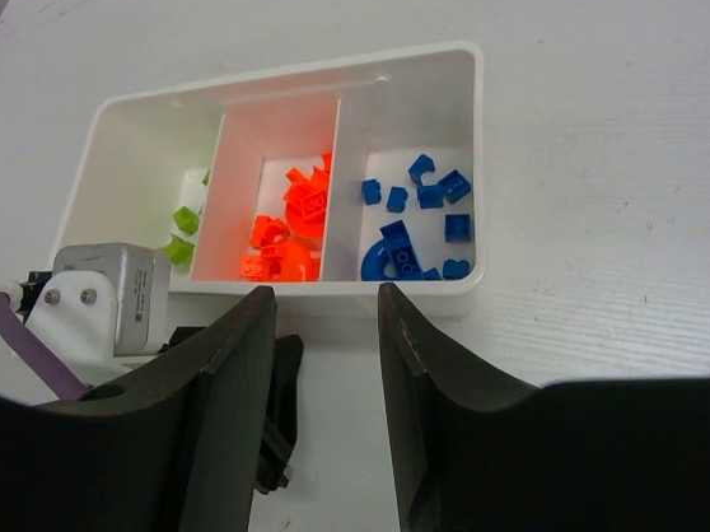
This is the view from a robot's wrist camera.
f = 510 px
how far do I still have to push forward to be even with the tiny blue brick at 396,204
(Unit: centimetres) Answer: 15.1 centimetres
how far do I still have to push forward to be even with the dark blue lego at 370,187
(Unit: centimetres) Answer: 16.6 centimetres
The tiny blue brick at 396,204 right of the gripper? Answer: yes
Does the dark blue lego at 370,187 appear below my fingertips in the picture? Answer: no
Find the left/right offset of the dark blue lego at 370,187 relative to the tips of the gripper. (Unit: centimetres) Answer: right 2.5 centimetres
